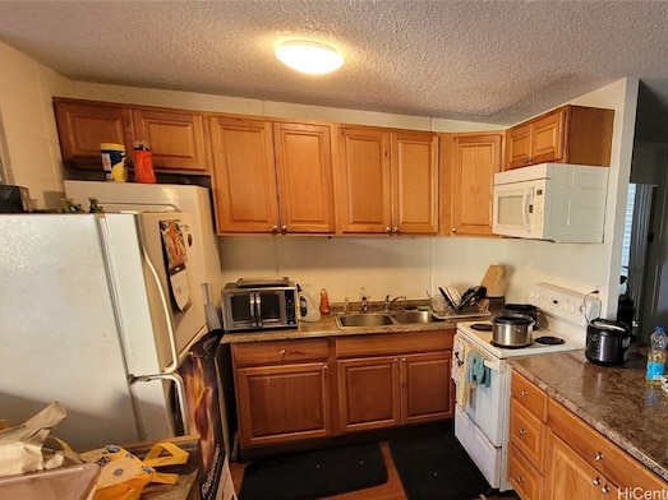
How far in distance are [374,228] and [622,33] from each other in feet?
4.78

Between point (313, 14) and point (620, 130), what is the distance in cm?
177

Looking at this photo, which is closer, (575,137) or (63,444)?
(63,444)

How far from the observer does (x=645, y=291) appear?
11.0ft

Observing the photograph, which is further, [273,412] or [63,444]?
[273,412]

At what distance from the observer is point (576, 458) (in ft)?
4.32

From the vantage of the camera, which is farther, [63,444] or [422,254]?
[422,254]

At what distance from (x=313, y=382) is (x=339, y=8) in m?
2.05

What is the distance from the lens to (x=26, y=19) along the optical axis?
107 centimetres

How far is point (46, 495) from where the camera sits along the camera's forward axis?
0.61 metres

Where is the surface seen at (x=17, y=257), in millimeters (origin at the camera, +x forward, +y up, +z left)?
(782, -21, 969)

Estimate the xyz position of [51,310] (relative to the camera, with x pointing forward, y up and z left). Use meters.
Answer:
(0.82, -0.19, 0.90)

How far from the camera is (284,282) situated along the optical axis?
2.11 meters

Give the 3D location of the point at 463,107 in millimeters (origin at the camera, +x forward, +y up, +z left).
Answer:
(2209, 1034, -913)

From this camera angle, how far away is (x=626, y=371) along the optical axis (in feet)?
5.23

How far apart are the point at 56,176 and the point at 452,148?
267cm

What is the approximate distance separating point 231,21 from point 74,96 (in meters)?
1.35

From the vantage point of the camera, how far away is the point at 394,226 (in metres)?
2.27

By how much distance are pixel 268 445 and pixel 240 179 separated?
73.4 inches

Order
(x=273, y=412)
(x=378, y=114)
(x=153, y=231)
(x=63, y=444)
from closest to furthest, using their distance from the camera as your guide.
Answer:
(x=63, y=444) → (x=153, y=231) → (x=273, y=412) → (x=378, y=114)

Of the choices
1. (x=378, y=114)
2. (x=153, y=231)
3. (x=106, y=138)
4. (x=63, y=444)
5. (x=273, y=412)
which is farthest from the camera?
(x=378, y=114)

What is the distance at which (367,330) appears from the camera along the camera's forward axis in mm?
2030

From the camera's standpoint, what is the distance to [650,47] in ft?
4.65
